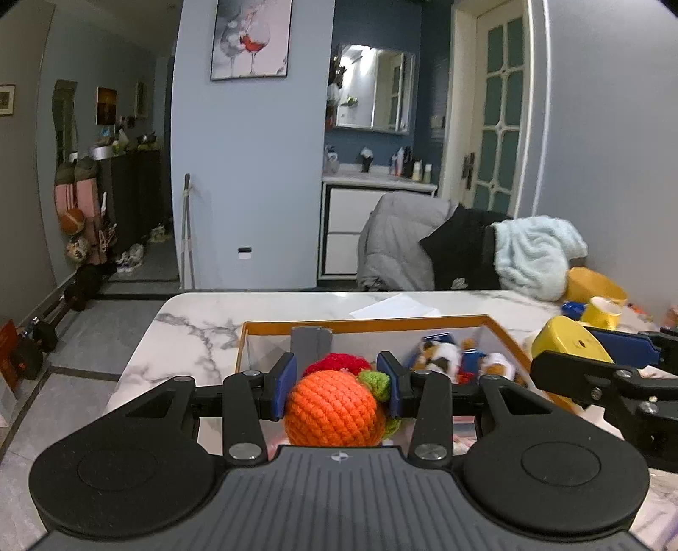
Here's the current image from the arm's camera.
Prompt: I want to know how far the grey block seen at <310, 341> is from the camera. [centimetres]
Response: 25.3 centimetres

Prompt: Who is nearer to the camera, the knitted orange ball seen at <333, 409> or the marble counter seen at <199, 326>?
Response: The knitted orange ball

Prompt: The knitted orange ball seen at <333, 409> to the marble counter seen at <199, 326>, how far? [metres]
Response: 0.457 metres

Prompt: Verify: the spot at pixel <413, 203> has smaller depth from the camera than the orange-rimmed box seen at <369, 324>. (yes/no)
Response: No

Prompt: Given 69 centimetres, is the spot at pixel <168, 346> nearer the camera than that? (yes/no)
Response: Yes

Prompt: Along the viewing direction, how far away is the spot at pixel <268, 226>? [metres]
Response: 1.860 metres

